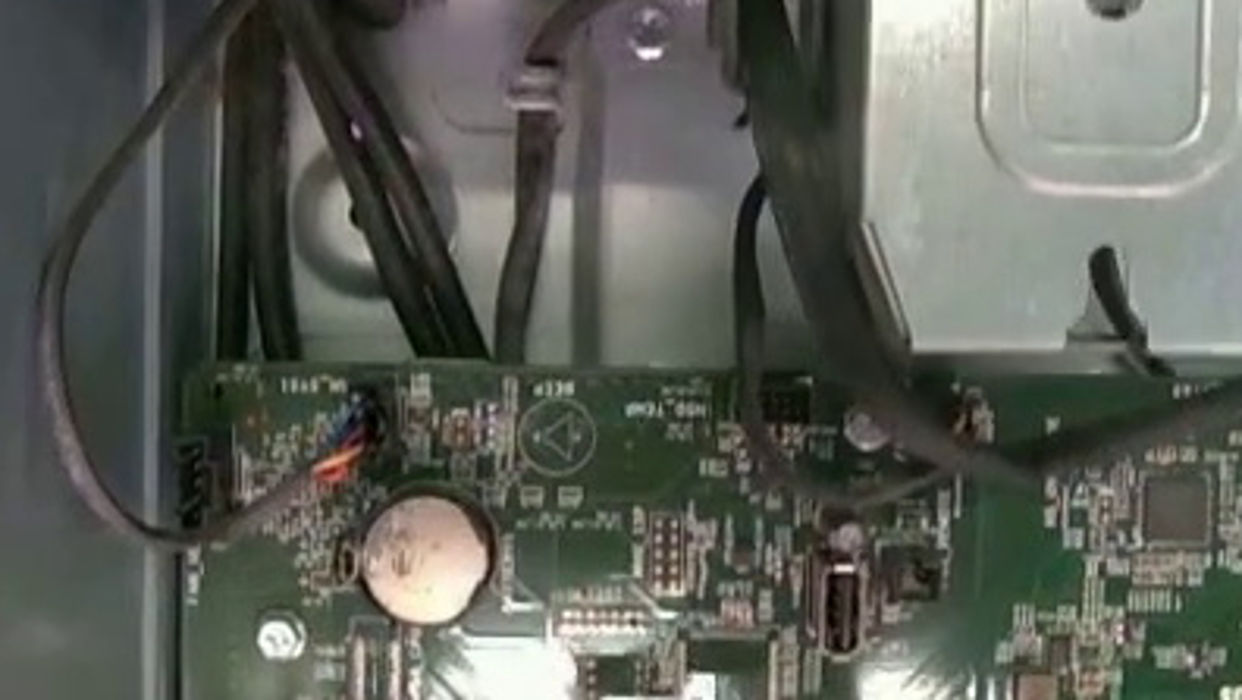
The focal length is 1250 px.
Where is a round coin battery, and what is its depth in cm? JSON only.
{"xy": [424, 550], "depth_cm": 19.7}
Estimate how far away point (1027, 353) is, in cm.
12.4
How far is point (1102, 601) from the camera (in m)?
0.21
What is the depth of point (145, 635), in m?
0.19
